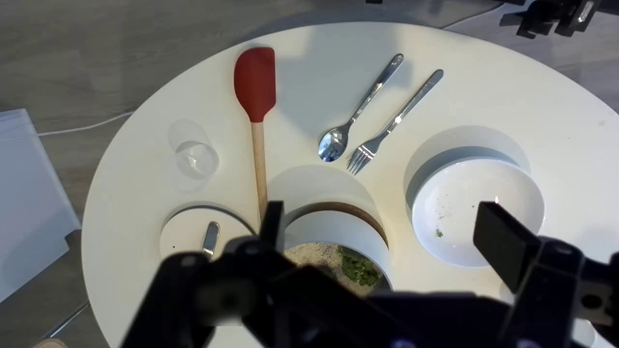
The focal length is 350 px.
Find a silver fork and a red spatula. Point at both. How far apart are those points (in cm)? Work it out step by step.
Silver fork: pixel (364, 153), depth ≈ 55.2 cm
Red spatula: pixel (254, 68), depth ≈ 51.1 cm
Gap in the image plane ≈ 20.4 cm
Depth gap = 55.2 − 51.1 = 4.1 cm
Distance = √(gap in the image plane² + depth gap²) = √(20.4² + 4.1²) = 20.8 cm
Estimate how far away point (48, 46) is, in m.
1.34
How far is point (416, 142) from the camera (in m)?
0.54
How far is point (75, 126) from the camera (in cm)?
146.0
